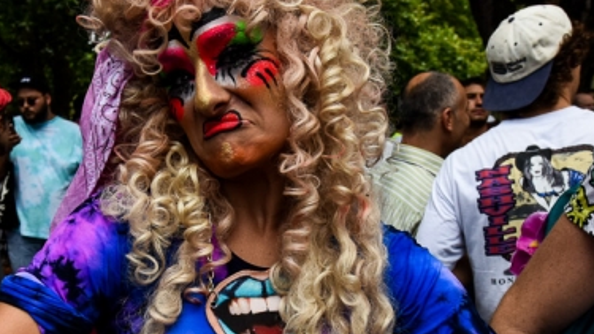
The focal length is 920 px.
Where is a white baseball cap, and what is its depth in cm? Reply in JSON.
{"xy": [523, 56], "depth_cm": 165.1}
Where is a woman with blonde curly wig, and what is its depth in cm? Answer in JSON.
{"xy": [235, 320], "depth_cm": 85.2}
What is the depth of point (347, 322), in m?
0.871
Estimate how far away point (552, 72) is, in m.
1.648
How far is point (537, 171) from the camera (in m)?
1.590
